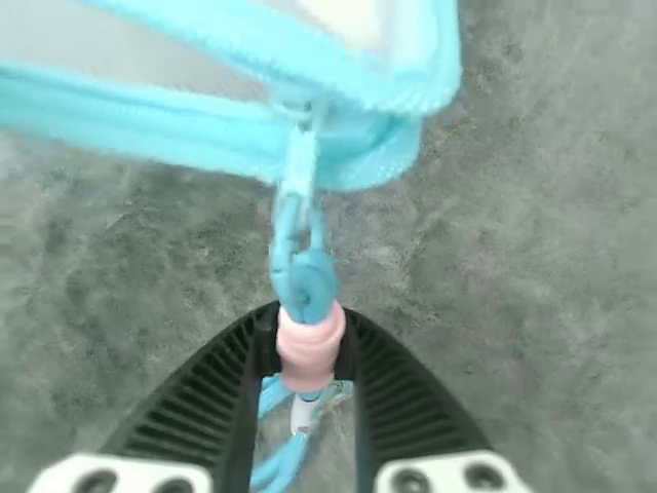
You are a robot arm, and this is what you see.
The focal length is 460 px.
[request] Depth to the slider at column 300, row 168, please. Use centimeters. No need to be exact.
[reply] Estimated at 9cm.
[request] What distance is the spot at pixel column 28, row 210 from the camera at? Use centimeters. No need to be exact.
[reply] Close to 19cm.
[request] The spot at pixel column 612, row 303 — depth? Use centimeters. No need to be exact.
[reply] Around 18cm.
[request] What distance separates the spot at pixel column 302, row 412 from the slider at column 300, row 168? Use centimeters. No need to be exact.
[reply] approx 11cm
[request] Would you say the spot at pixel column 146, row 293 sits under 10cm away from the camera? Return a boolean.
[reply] false
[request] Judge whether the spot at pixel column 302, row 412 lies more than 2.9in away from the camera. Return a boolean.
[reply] true
